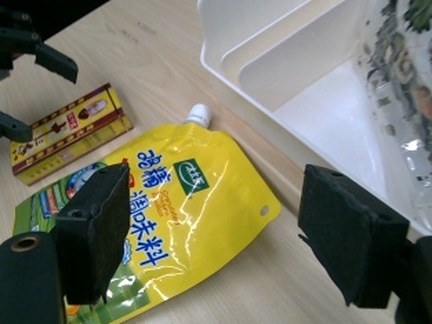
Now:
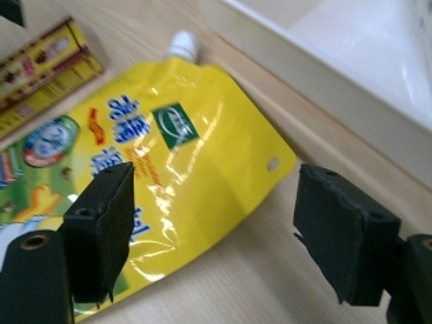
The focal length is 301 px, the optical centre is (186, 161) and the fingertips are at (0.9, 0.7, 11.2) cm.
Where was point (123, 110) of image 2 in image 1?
[149, 162]
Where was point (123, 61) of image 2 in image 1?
[149, 121]
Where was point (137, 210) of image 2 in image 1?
[158, 241]
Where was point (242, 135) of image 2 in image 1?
[242, 187]
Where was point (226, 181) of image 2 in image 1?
[230, 221]
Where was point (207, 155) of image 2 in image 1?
[215, 201]
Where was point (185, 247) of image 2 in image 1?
[195, 271]
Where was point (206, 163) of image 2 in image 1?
[214, 207]
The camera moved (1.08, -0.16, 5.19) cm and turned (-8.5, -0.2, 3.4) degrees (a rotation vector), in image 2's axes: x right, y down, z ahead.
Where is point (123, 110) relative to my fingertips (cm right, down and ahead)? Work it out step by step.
Same point in image 1: (149, 162)
Lens distortion: small
With the camera's turn undone = (149, 162) rotated by (8.5, 0.2, -3.4) degrees = (148, 119)
Disparity in x = 148 - 123 = 25 px
Pixels from centre = 148 - 186 = -38 px
Depth = (focal length × move right - pixels from centre × move ahead) / disparity = (301 × 1.08 - (-38) × 5.19) / 25 = (325.08 - (-197.22)) / 25 = 522.3 / 25 = 20.9 cm
Right of the camera = (x - centre x) × depth / focal length = (123 - 186) × 20.9 / 301 = -4.4 cm
Down from the camera = (y - centre y) × depth / focal length = (110 - 161) × 20.9 / 301 = -3.5 cm
From the fingertips = (right, down, depth) - fingertips = (-4.4, -3.5, 20.9) - (0.9, 0.7, 11.2) = (-5.3, -4.2, 9.7) cm
Would closing now pinch that exact spot? no
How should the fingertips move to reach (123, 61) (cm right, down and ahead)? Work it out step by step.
Same point in image 1: (149, 121)
Lens distortion: small
With the camera's turn undone = (149, 121) rotated by (8.5, 0.2, -3.4) degrees = (145, 77)
Disparity in x = 145 - 123 = 22 px
Pixels from centre = 145 - 186 = -41 px
Depth = (focal length × move right - pixels from centre × move ahead) / disparity = (301 × 1.08 - (-41) × 5.19) / 22 = (325.08 - (-212.79)) / 22 = 537.87 / 22 = 24.4 cm
Right of the camera = (x - centre x) × depth / focal length = (123 - 186) × 24.4 / 301 = -5.1 cm
Down from the camera = (y - centre y) × depth / focal length = (61 - 161) × 24.4 / 301 = -8.1 cm
From the fingertips = (right, down, depth) - fingertips = (-5.1, -8.1, 24.4) - (0.9, 0.7, 11.2) = (-6.0, -8.8, 13.2) cm
Would closing now pinch that exact spot? no
